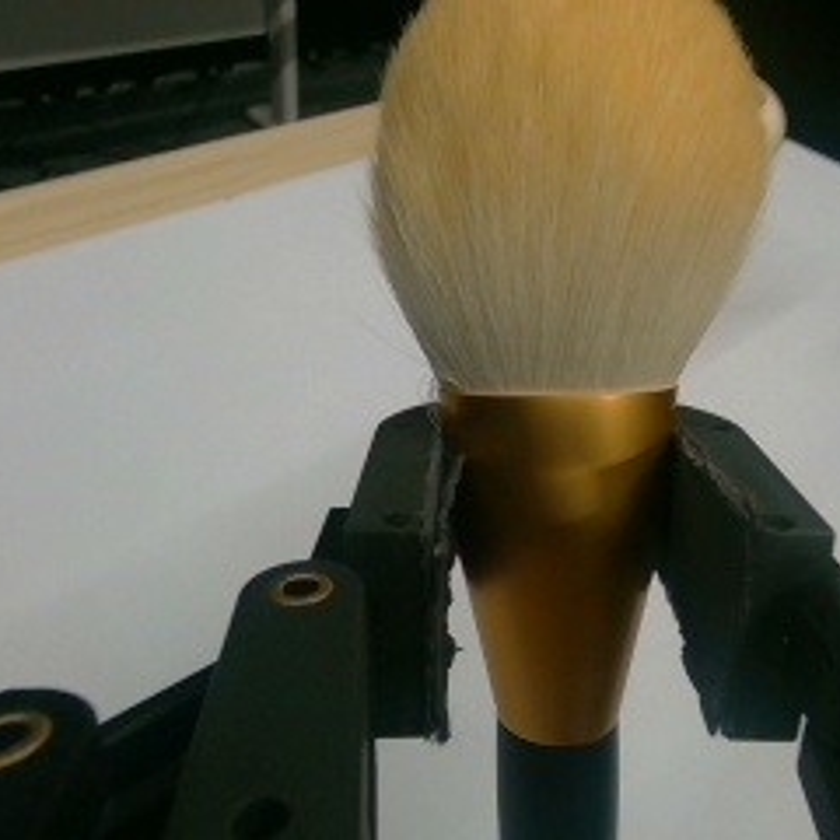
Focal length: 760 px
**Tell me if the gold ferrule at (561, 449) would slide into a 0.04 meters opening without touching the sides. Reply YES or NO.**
YES.

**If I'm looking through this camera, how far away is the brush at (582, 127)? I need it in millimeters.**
74 millimeters from the camera.

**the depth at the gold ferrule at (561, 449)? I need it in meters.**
Looks like 0.084 meters.

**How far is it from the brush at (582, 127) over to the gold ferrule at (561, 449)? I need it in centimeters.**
I get 3.3 centimeters.

